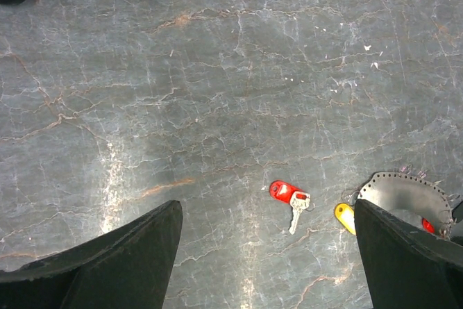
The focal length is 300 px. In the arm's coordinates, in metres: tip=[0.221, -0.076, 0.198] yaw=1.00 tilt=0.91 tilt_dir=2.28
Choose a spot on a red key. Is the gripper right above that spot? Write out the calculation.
Red key: at (283, 190)
Where the gripper would land: (209, 180)
Offset right in the picture ≈ 0.085 m
Offset up in the picture ≈ -0.014 m
Picture right, in the arm's axes = (cos(yaw), sin(yaw)) = (cos(1.00), sin(1.00)) = (0.540, 0.841)
Picture up, in the arm's axes = (-sin(yaw), cos(yaw)) = (-0.841, 0.540)
Move = offset right × picture right + offset up × picture up = 0.085 × (0.540, 0.841) + (-0.014) × (-0.841, 0.540) = (0.058, 0.064) m
Target = tip + move = (0.221, -0.076) + (0.058, 0.064) = (0.279, -0.012) m
Distance to move = √(0.058² + 0.064²) = 0.086 m
Lined up (within 0.02 m)? 0.086 ≥ 0.02, so no
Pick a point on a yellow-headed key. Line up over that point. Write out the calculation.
Yellow-headed key: at (344, 212)
Where the gripper would land: (209, 180)
Offset right in the picture ≈ 0.171 m
Offset up in the picture ≈ -0.046 m
Picture right, in the arm's axes = (cos(yaw), sin(yaw)) = (cos(1.00), sin(1.00)) = (0.540, 0.841)
Picture up, in the arm's axes = (-sin(yaw), cos(yaw)) = (-0.841, 0.540)
Move = offset right × picture right + offset up × picture up = 0.171 × (0.540, 0.841) + (-0.046) × (-0.841, 0.540) = (0.131, 0.119) m
Target = tip + move = (0.221, -0.076) + (0.131, 0.119) = (0.352, 0.043) m
Distance to move = √(0.131² + 0.119²) = 0.177 m
Lined up to begin with (within 0.02 m)? 0.177 ≥ 0.02, so no
